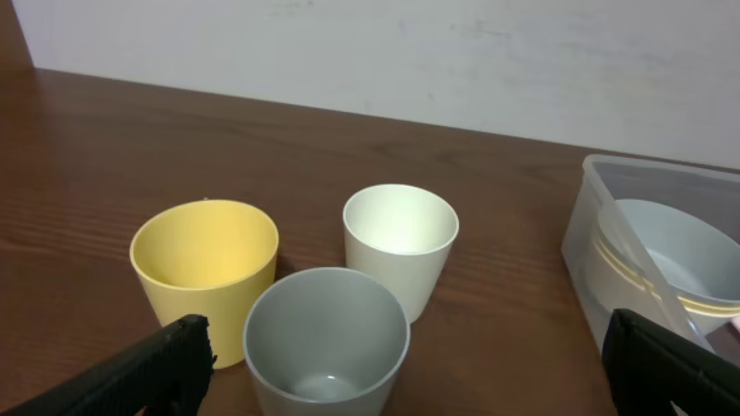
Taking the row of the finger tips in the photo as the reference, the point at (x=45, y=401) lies below it.
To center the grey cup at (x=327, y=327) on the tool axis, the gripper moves 4.2 centimetres to the left and 10.7 centimetres down.
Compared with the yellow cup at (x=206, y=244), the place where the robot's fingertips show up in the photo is lower.
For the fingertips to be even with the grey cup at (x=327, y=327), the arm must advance 10.9 centimetres.
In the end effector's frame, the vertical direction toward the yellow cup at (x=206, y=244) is down.
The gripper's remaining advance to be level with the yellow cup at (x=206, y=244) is 15.4 centimetres.
